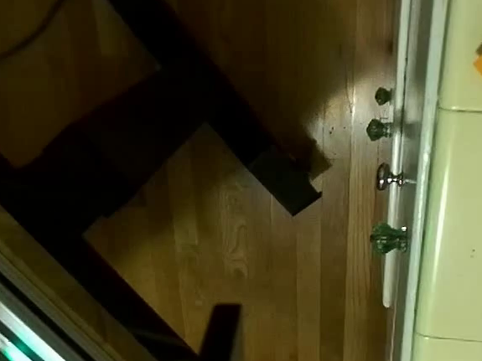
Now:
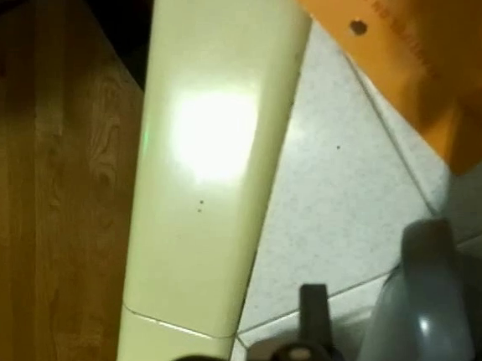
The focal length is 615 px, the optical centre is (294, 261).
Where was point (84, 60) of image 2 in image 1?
[207, 177]
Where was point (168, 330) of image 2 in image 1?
[449, 344]
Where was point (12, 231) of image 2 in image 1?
hidden
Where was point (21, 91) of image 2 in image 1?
[158, 214]
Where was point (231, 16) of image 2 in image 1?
out of view
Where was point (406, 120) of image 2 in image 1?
out of view
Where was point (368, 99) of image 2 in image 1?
out of view
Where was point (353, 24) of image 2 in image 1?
out of view
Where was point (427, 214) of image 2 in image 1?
out of view
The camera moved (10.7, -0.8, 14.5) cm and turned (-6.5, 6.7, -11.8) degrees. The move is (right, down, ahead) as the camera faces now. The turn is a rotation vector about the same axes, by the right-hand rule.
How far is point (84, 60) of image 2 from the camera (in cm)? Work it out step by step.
In image 1: (207, 177)
Lens distortion: small
With the camera's turn undone = (207, 177) rotated by (6.5, -6.7, 11.8) degrees = (157, 78)
Disparity in x = 157 - 84 = 73 px
Pixels from centre = 157 - 294 = -137 px
Depth = (focal length * move right - pixels from centre * move ahead) / disparity = (615 * 10.7 - (-137) * 14.5) / 73 = (6580.5 - (-1986.5)) / 73 = 8567 / 73 = 117.4 cm
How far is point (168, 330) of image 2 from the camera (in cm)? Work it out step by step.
In image 1: (449, 344)
Lens distortion: small
With the camera's turn undone = (449, 344) rotated by (6.5, -6.7, 11.8) degrees = (361, 295)
Disparity in x = 361 - 168 = 193 px
Pixels from centre = 361 - 294 = 67 px
Depth = (focal length * move right - pixels from centre * move ahead) / disparity = (615 * 10.7 - 67 * 14.5) / 193 = (6580.5 - 971.5) / 193 = 5609 / 193 = 29.1 cm
